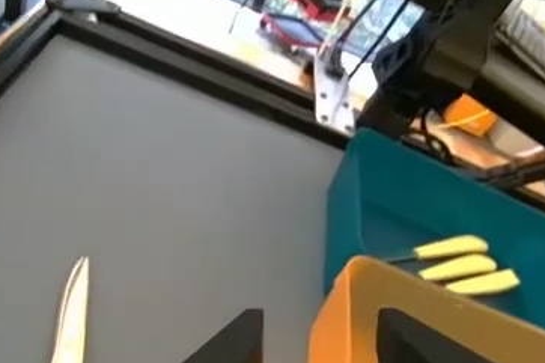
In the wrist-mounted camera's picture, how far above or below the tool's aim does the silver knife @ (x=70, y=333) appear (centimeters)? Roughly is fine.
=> 9 cm down
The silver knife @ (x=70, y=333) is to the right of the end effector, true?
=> no
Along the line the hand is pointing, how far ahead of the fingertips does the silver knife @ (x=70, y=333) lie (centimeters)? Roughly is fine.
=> 14 cm
